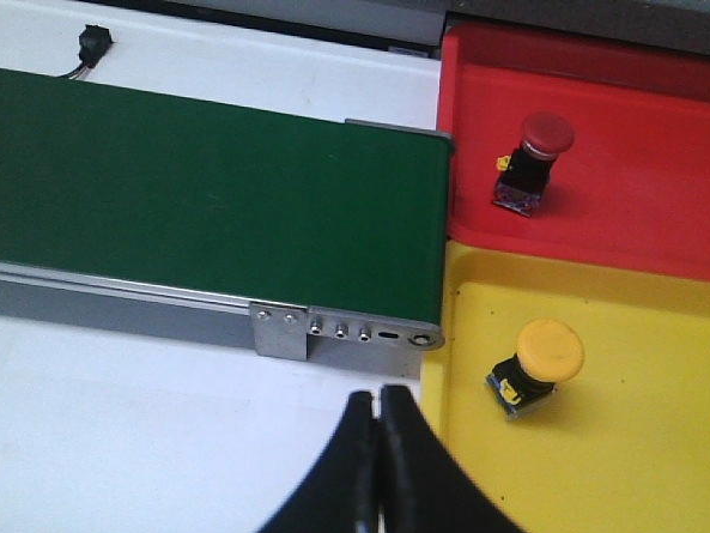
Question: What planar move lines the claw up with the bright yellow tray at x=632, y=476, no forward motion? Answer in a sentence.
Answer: Move 15.6 centimeters to the right and 17.6 centimeters down to align with the bright yellow tray at x=632, y=476.

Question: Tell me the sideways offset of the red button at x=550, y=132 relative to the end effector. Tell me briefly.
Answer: 11.7 centimeters to the right.

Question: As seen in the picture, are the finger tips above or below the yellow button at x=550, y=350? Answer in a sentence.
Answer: In the picture, the finger tips are below the yellow button at x=550, y=350.

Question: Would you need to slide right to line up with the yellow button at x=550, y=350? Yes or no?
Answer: Yes

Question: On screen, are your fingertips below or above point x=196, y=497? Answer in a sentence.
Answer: In the camera image, the fingertips are above point x=196, y=497.

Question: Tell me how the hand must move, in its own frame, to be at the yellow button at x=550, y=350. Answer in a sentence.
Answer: You'd move 9.3 centimeters to the right, 8.4 centimeters down and 19.5 centimeters forward.

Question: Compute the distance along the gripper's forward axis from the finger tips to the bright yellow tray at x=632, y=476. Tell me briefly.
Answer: 20.5 centimeters forward.

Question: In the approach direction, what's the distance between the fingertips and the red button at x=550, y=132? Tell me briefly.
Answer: 32.4 centimeters ahead.

